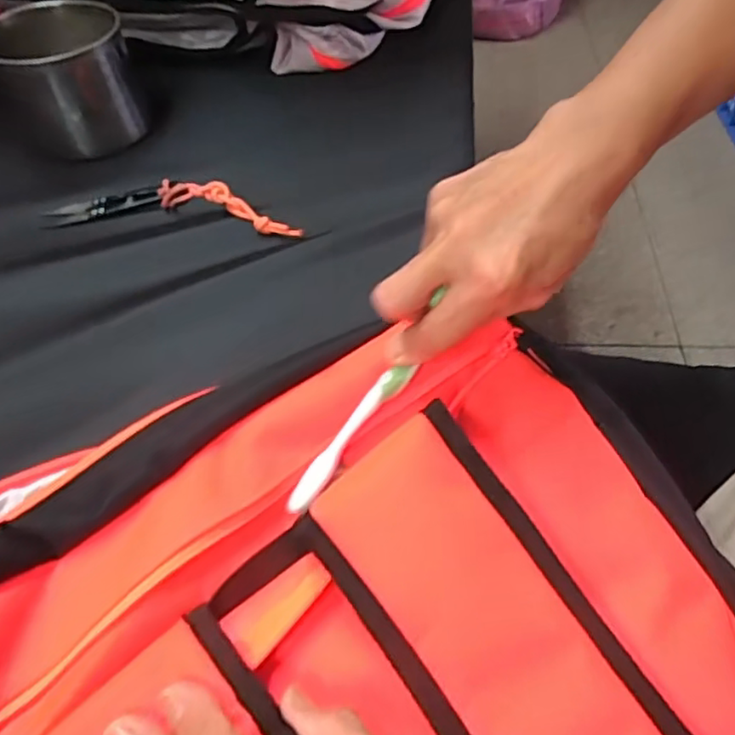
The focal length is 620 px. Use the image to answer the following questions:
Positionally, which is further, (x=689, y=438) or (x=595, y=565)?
(x=689, y=438)

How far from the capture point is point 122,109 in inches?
21.23

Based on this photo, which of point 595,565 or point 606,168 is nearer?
point 606,168

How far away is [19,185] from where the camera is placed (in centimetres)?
53.5

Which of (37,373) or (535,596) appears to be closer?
(535,596)

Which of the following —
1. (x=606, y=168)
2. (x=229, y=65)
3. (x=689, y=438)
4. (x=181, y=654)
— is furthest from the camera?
(x=229, y=65)

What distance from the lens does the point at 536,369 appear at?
1.093ft

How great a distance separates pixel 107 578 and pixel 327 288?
217mm

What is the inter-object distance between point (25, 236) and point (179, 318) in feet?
0.495

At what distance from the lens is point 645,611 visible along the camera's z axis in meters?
0.284

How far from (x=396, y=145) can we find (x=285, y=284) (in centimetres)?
17.1

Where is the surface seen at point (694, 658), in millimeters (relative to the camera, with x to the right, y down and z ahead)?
(145, 125, 274)

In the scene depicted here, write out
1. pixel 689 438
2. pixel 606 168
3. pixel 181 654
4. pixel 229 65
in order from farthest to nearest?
pixel 229 65 → pixel 689 438 → pixel 181 654 → pixel 606 168

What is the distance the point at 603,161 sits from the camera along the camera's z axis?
0.879 feet

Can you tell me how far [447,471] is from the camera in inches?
11.44

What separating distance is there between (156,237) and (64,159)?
14.0 cm

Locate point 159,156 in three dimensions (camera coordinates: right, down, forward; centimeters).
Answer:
(-17.3, -18.4, 54.1)

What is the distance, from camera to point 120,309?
1.456ft

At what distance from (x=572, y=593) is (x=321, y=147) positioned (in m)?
0.404

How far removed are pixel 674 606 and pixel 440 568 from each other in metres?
0.112

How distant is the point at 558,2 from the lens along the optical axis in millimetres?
2040

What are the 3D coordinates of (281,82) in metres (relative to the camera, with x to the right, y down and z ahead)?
(-0.084, -0.282, 0.590)

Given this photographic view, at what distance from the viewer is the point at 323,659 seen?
30.0 cm
